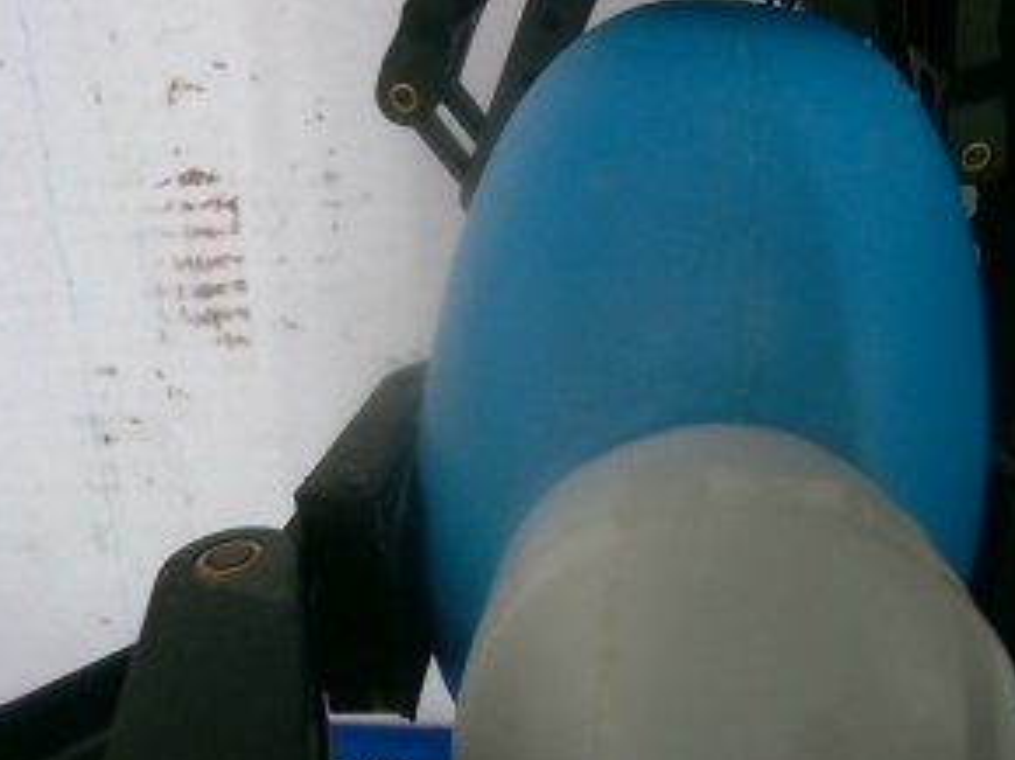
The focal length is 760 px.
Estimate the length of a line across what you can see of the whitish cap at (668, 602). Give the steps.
Real size ~ 3.3 cm
Edge pixels: (491, 602), (967, 602)
Apparent size = 967 - 491 = 476 px
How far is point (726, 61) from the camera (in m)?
0.069
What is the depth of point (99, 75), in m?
0.299
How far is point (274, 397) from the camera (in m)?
0.337
